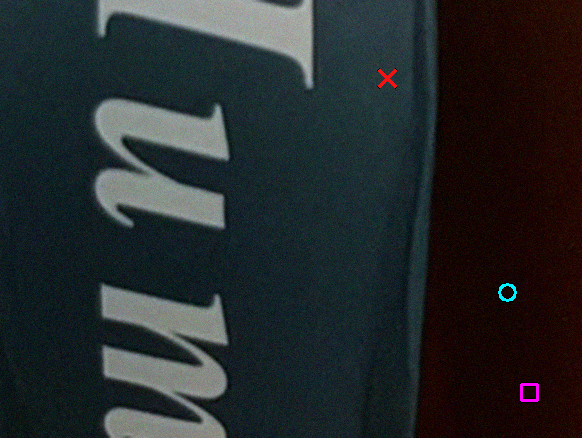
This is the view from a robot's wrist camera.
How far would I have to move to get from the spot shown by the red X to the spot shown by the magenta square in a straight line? Approximately 5 cm.
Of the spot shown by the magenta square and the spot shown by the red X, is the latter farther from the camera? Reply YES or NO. NO
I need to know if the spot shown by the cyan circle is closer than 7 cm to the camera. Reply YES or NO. NO
